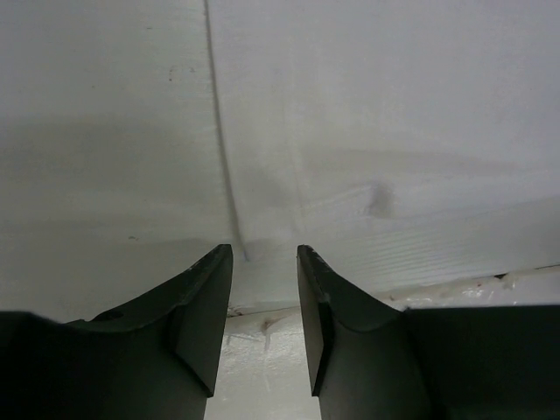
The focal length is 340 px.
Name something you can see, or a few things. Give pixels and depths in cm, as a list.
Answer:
- clothes [394,114]: 16.9 cm

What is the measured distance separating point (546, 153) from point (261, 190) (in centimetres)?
18.3

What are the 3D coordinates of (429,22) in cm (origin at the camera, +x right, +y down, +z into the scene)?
(7.2, -8.9, 15.6)

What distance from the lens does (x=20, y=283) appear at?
149 mm

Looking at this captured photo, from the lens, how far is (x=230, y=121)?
148mm

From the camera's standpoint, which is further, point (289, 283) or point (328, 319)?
point (289, 283)

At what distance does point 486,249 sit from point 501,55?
121 mm

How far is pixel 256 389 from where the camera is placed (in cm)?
21.1

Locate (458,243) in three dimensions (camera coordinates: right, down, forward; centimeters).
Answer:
(11.9, 1.9, 21.8)

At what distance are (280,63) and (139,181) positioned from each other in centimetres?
7.9

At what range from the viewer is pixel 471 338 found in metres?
0.031

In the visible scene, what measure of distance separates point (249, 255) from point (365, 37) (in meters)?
0.116

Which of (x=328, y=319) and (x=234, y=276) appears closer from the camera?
(x=328, y=319)

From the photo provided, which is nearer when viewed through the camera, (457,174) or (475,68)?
(475,68)

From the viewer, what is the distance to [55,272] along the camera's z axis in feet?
0.496

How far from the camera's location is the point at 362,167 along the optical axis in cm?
17.6

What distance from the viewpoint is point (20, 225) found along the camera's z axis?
0.140 metres

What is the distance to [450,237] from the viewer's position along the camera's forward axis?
0.701 feet
